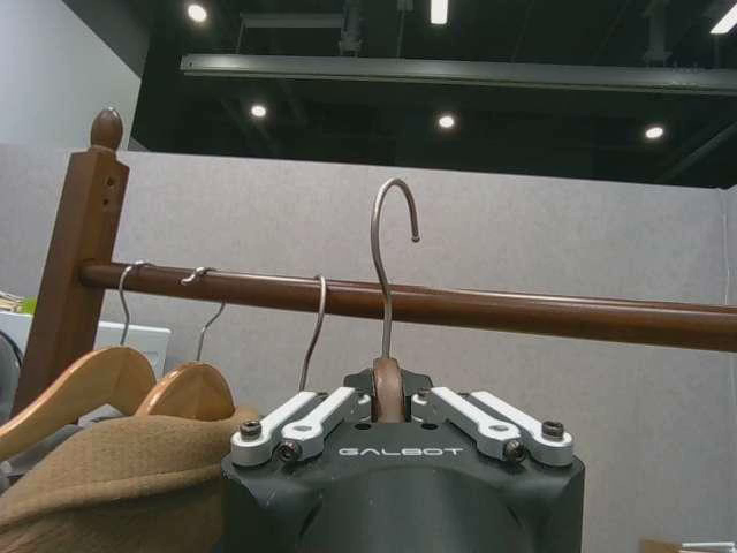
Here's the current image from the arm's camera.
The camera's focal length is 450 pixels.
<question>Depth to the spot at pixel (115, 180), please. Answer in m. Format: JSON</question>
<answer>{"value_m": 0.40}</answer>
